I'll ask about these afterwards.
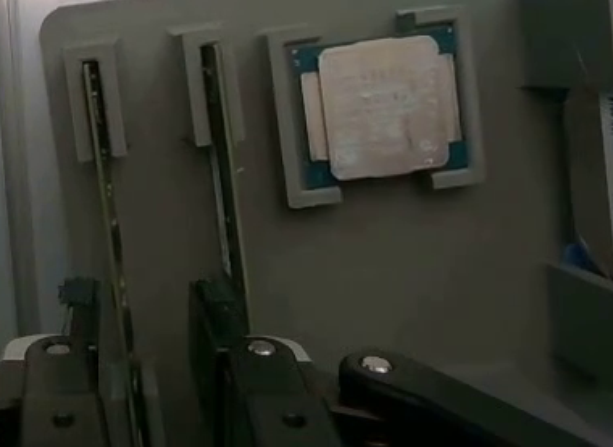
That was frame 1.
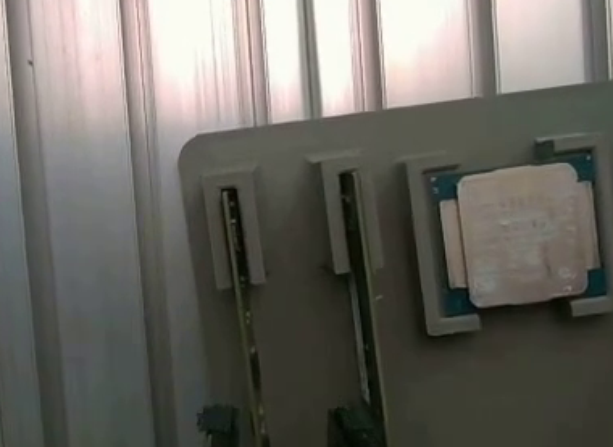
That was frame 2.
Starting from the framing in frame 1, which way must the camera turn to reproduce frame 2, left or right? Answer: Left.
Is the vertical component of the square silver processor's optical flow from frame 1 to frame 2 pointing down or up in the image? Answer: Down.
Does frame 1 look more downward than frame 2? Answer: Yes.
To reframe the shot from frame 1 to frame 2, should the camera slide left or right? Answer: Left.
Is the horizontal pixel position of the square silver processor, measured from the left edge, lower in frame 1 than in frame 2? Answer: Yes.
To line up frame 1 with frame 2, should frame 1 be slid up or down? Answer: Down.
